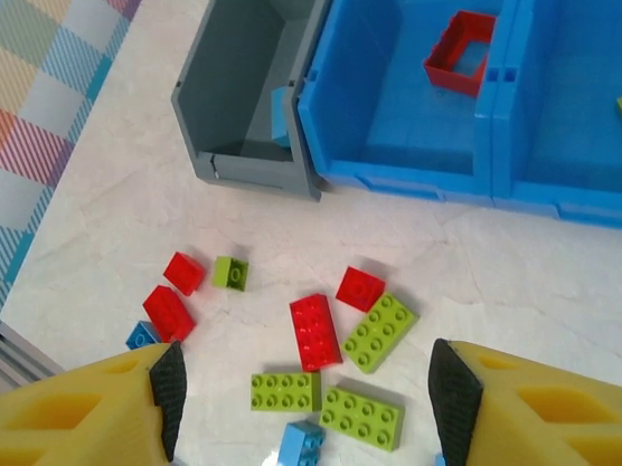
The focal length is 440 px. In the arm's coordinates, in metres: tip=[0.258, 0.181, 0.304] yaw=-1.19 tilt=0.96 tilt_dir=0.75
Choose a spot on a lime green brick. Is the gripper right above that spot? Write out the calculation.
Lime green brick: pixel (352, 415)
Where the gripper would land: (482, 379)
Error right in the picture ~ -0.101 m
Error up in the picture ~ -0.025 m
Picture right, in the arm's axes = (cos(yaw), sin(yaw)) = (cos(-1.19), sin(-1.19)) = (0.372, -0.928)
Picture up, in the arm's axes = (-sin(yaw), cos(yaw)) = (0.928, 0.372)
Move = error right * picture right + error up * picture up = -0.101 * (0.372, -0.928) + (-0.025) * (0.928, 0.372) = (-0.061, 0.084) m
Goal = tip + move = (0.258, 0.181) + (-0.061, 0.084) = (0.197, 0.265) m
Distance to move = sqrt((-0.061)**2 + 0.084**2) = 0.104 m
Lined up (within 0.02 m)? 0.104 >= 0.02, so no
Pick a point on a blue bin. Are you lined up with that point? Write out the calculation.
Blue bin: pixel (385, 131)
Where the gripper would land: (482, 379)
Error right in the picture ~ -0.056 m
Error up in the picture ~ 0.232 m
Picture right, in the arm's axes = (cos(yaw), sin(yaw)) = (cos(-1.19), sin(-1.19)) = (0.372, -0.928)
Picture up, in the arm's axes = (-sin(yaw), cos(yaw)) = (0.928, 0.372)
Move = error right * picture right + error up * picture up = -0.056 * (0.372, -0.928) + 0.232 * (0.928, 0.372) = (0.194, 0.138) m
Goal = tip + move = (0.258, 0.181) + (0.194, 0.138) = (0.452, 0.319) m
Distance to move = sqrt(0.194**2 + 0.138**2) = 0.238 m
Lined up (within 0.02 m)? 0.238 >= 0.02, so no
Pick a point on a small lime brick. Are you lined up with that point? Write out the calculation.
Small lime brick: pixel (277, 392)
Where the gripper would land: (482, 379)
Error right in the picture ~ -0.172 m
Error up in the picture ~ -0.009 m
Picture right, in the arm's axes = (cos(yaw), sin(yaw)) = (cos(-1.19), sin(-1.19)) = (0.372, -0.928)
Picture up, in the arm's axes = (-sin(yaw), cos(yaw)) = (0.928, 0.372)
Move = error right * picture right + error up * picture up = -0.172 * (0.372, -0.928) + (-0.009) * (0.928, 0.372) = (-0.072, 0.156) m
Goal = tip + move = (0.258, 0.181) + (-0.072, 0.156) = (0.186, 0.337) m
Distance to move = sqrt((-0.072)**2 + 0.156**2) = 0.172 m
Lined up (within 0.02 m)? 0.172 >= 0.02, so no
